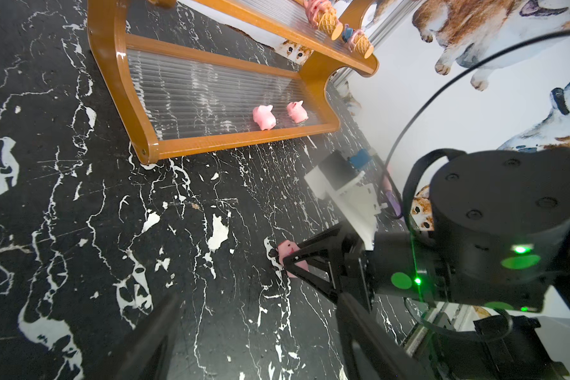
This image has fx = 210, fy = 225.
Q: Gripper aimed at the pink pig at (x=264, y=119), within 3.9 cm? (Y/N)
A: Y
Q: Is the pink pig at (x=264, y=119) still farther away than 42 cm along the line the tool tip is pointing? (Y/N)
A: N
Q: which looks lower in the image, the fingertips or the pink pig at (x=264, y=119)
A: the fingertips
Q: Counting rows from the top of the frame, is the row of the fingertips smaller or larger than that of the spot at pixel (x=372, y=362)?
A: smaller
